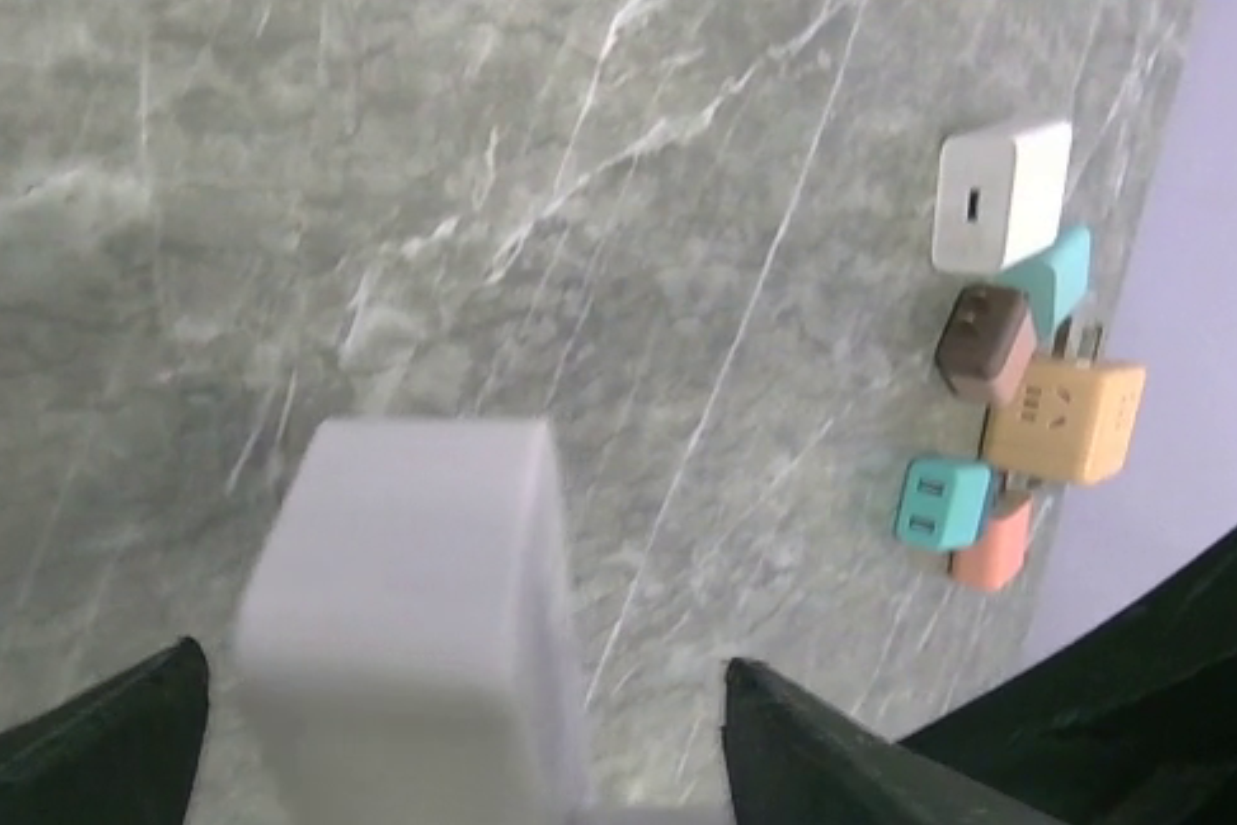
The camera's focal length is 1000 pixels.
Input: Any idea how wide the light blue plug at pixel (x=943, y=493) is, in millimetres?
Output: 40 mm wide.
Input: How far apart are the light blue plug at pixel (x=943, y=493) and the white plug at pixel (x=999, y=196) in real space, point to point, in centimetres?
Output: Close to 13.0 cm.
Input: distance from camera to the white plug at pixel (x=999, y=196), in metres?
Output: 0.394 m from the camera.
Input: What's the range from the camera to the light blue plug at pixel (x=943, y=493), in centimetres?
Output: Looks like 45.5 cm.
